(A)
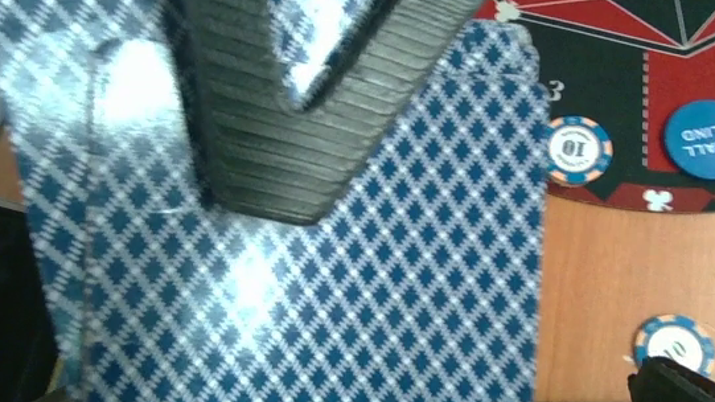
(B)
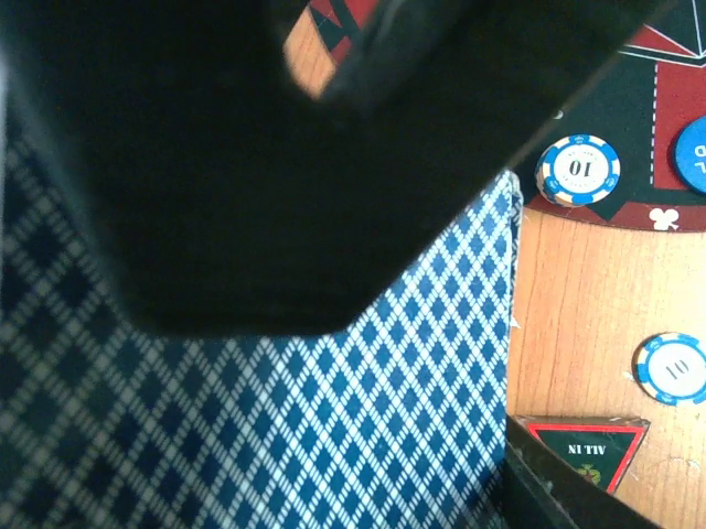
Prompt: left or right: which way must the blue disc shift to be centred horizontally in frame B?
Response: left

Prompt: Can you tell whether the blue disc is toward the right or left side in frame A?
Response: right

